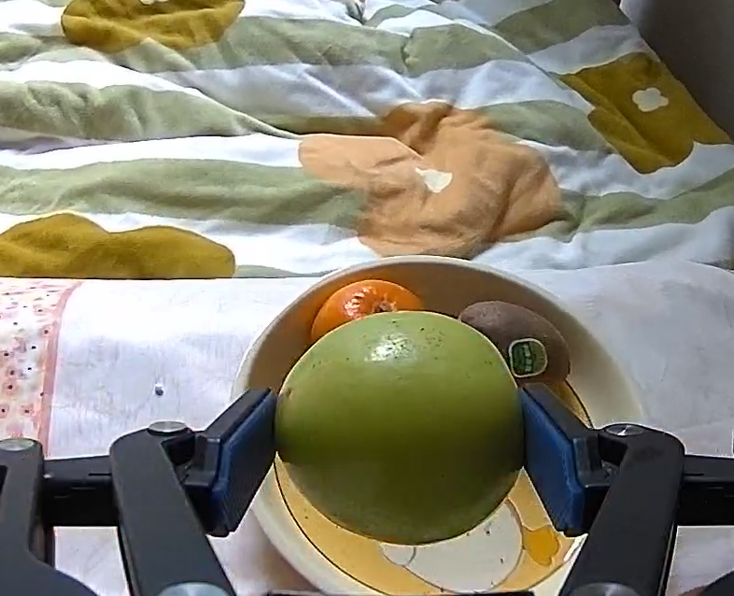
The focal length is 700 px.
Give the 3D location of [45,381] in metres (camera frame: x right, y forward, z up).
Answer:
(-0.162, 0.325, -0.044)

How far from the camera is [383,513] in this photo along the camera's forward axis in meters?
0.130

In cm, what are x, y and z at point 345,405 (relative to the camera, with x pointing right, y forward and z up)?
(-0.4, 12.8, -2.0)

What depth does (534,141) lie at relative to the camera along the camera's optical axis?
77.4 cm

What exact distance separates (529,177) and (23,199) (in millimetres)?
539

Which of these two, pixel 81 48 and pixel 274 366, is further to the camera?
pixel 81 48

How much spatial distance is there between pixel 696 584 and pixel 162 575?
1.010ft

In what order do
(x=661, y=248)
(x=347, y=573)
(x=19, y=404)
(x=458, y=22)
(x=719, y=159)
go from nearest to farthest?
1. (x=347, y=573)
2. (x=19, y=404)
3. (x=661, y=248)
4. (x=719, y=159)
5. (x=458, y=22)

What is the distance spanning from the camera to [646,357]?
38.8cm

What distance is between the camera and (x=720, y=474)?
9.3 cm

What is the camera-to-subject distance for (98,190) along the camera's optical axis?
66.0 cm

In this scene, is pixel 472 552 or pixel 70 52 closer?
pixel 472 552

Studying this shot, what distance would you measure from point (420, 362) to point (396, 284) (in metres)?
0.235

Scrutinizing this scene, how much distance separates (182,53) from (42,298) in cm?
51.7

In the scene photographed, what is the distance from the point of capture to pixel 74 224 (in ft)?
2.061

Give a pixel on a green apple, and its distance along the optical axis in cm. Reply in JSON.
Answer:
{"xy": [399, 424], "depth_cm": 12.5}

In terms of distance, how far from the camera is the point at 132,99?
734 mm

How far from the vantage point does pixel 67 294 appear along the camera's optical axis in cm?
37.5
